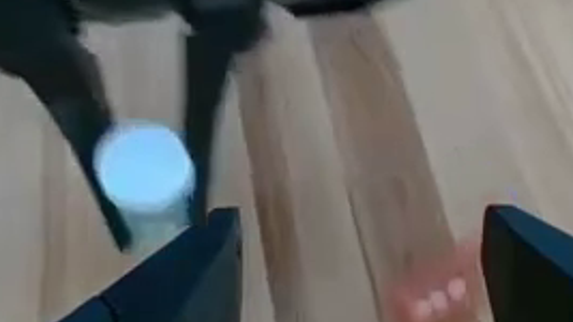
what depth is point <267, 110> at Answer: 14.0 inches or so.
i need the depth for point <550, 164> Answer: It's 13.5 inches away.
What is the distance between the camera and point <430, 125>? Answer: It's about 13.9 inches away.
In this picture, how far from the camera is point <52, 142>? Answer: Point <52, 142> sits about 13.6 inches away.
From this vantage point, how far off is point <316, 65>? Answer: It's roughly 14.6 inches from the lens.
I'm trying to tell which is farther from the camera, point <200, 127> or point <295, 243>. Answer: Point <295, 243> is the farther one.
How long would a straight line from point <200, 127> to point <550, 164> be? Answer: Estimated: 7.6 inches.
